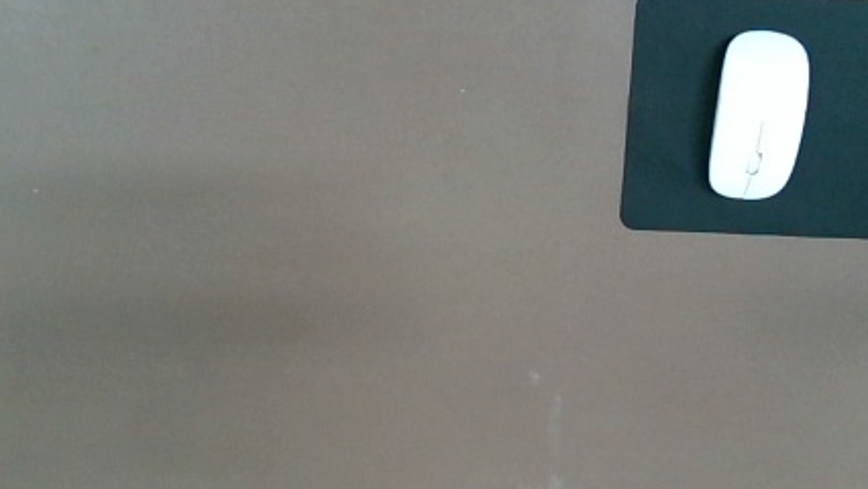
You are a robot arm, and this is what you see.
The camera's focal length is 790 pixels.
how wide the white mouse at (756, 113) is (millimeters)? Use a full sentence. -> For the white mouse at (756, 113), the width is 59mm.
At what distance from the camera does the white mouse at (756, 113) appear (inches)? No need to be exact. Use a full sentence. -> In camera coordinates, the white mouse at (756, 113) has a depth of 20in.
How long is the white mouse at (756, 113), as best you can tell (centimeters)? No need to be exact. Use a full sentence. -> The real-world length of the white mouse at (756, 113) comes to approximately 11cm.
